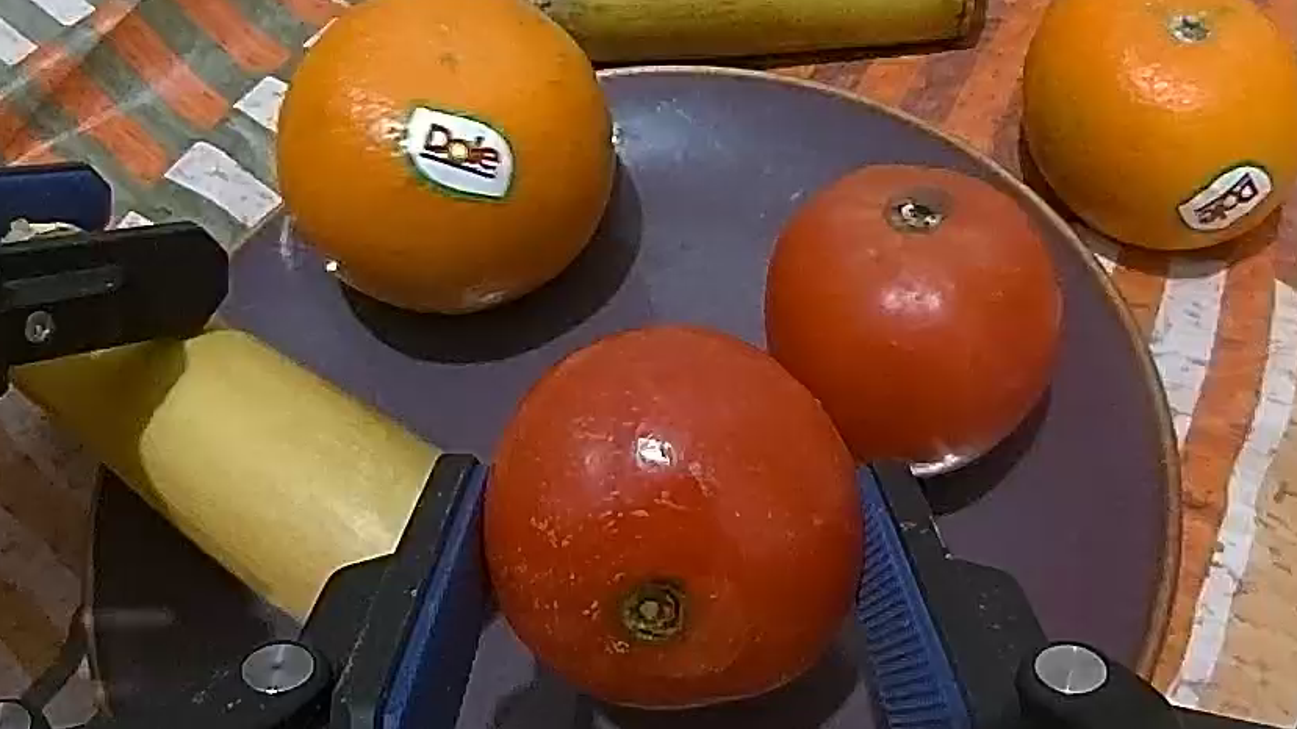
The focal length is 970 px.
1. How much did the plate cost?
Can't tell from the photo.
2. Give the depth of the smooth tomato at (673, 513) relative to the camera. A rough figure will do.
roughly 0.10 m
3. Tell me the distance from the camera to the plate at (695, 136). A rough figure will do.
roughly 0.21 m
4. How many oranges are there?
There are two oranges.
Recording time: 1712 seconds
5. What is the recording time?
The recording time is 1712 seconds.
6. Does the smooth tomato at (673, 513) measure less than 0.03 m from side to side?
no
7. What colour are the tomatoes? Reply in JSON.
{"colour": "red"}
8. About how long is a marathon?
About 42.2 kilometres.
